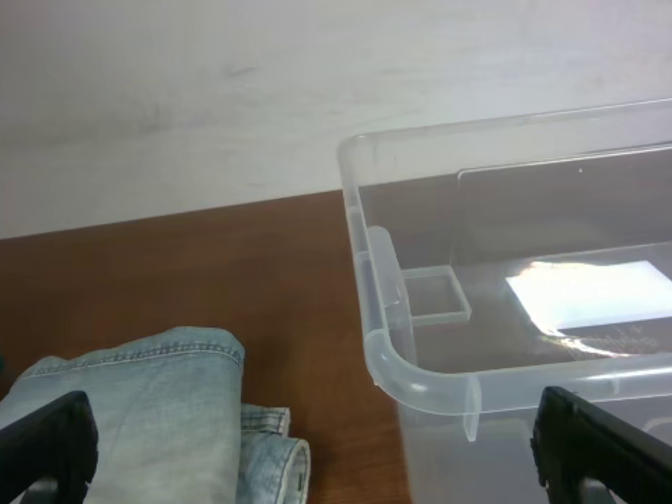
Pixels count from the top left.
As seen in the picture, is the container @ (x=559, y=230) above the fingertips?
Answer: Yes.
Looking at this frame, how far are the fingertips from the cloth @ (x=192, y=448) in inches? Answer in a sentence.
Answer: I estimate 7.0 in.
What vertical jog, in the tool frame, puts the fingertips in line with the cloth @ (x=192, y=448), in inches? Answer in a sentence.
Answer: In the gripper's own frame, the vertical correction needed to align with the cloth @ (x=192, y=448) is 5.1 in down.
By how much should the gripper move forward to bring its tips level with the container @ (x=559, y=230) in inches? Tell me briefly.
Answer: 11.6 in ahead.
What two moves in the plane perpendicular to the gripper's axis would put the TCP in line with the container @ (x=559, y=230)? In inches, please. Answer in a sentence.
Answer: It's 8.2 in right and 3.3 in down in the gripper's frame.
